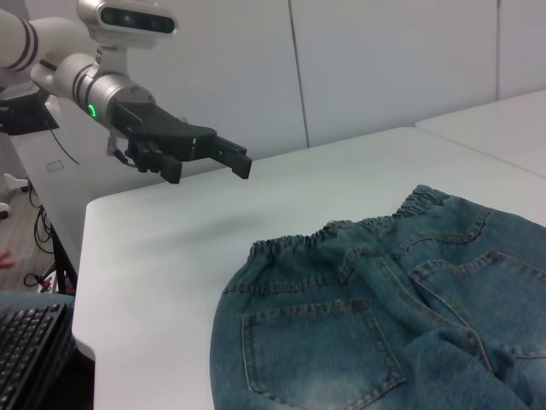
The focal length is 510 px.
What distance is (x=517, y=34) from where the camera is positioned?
3.059ft

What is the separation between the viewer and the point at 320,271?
1.757 feet

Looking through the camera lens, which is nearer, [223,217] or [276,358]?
[276,358]

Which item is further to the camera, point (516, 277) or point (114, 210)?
point (114, 210)

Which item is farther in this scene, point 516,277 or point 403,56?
point 403,56

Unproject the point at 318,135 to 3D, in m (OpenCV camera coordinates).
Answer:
(0.073, -0.129, 0.934)

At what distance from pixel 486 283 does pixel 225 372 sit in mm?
244

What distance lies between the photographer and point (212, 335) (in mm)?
466

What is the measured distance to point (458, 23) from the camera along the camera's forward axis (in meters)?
0.900

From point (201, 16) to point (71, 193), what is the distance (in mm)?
1089

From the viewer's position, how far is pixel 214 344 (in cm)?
45.4

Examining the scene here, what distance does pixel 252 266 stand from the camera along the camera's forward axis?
552 mm

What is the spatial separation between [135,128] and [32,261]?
2.070 metres

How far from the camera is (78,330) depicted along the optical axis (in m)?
0.518

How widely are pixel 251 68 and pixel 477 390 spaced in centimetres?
64.1

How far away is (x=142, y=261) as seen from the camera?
62.9 cm

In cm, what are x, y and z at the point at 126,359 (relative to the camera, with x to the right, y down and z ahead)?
(-13.4, 13.5, 46.2)

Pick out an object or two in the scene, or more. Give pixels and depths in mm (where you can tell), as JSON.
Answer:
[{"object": "waist", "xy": [341, 235], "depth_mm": 558}, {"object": "keyboard", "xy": [30, 350]}]
